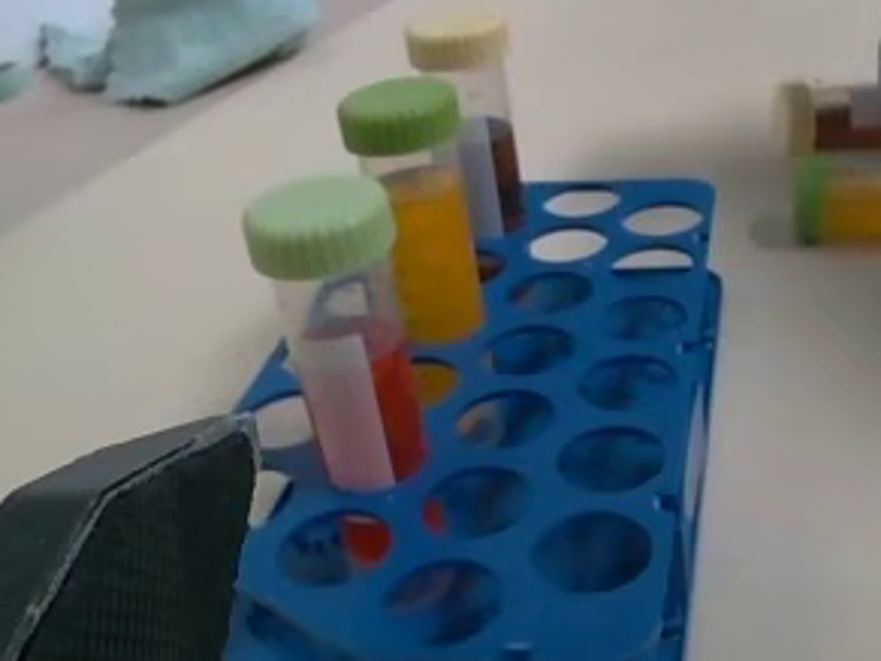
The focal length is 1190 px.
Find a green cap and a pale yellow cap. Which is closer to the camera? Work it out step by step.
Green cap: pixel (318, 227), depth ≈ 26.2 cm
Pale yellow cap: pixel (454, 40), depth ≈ 38.2 cm
Comparison: 26.2 < 38.2
Closer to the camera: green cap
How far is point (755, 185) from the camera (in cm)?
52.7
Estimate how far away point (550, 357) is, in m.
0.357
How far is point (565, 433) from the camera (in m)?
0.309
